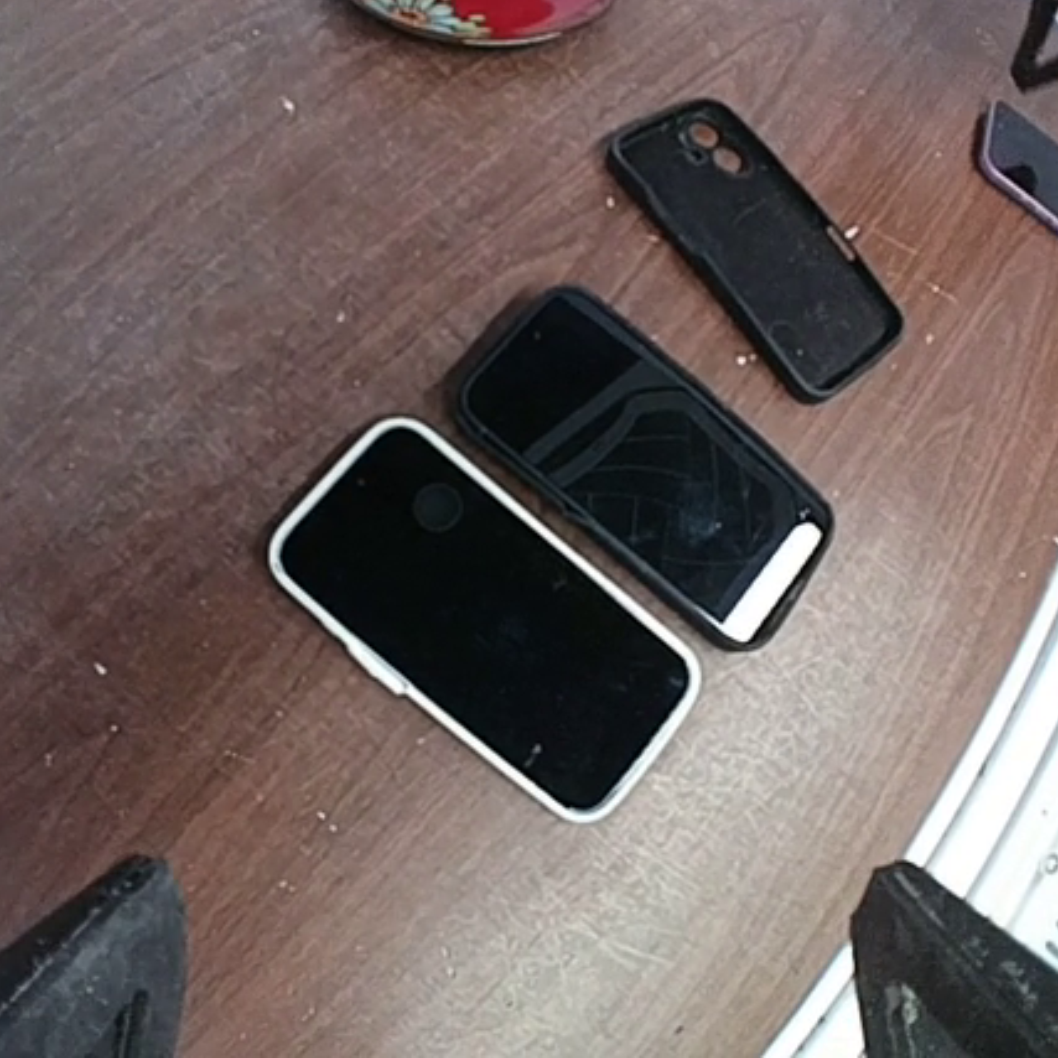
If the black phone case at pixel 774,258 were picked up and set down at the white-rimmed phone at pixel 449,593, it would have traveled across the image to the left.
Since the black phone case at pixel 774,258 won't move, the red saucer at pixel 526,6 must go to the right in the image to meet it.
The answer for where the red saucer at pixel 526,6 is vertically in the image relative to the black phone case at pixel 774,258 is up.
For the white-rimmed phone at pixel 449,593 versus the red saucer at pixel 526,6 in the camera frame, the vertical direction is down.
